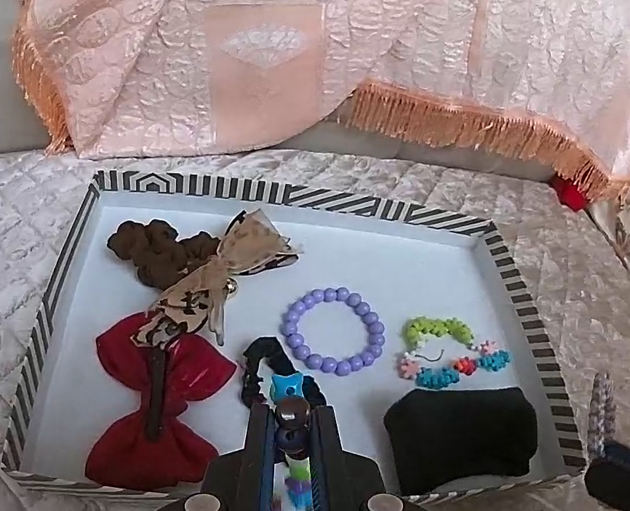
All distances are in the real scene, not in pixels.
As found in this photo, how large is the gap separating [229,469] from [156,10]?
35.3 centimetres

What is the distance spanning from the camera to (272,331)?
28.2cm

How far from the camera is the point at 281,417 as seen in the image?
0.372 feet

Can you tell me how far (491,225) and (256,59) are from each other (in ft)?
0.82

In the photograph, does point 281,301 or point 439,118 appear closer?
point 281,301

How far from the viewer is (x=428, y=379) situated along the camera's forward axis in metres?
0.28

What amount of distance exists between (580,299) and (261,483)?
16.58 inches

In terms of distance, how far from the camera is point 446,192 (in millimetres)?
459

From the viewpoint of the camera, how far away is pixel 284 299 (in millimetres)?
302

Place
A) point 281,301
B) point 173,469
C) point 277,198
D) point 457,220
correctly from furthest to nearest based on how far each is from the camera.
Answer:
1. point 457,220
2. point 277,198
3. point 281,301
4. point 173,469

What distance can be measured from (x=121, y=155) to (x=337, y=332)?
264 millimetres

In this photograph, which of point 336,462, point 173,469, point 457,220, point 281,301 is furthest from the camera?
point 457,220

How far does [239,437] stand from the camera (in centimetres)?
22.6

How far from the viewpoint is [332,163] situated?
450 millimetres

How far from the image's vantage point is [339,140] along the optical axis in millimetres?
453

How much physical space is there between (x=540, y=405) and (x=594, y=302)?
19.5 centimetres

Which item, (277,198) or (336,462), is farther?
(277,198)

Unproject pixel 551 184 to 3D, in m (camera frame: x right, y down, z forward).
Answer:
(0.351, -0.114, 0.601)

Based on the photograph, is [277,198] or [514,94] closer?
[277,198]

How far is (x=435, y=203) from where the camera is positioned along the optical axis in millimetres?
438

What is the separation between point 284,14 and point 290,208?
174 mm

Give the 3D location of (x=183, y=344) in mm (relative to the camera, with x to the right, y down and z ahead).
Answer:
(-74, 49, 243)

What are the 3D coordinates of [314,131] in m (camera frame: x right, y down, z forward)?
(0.001, -0.125, 0.438)
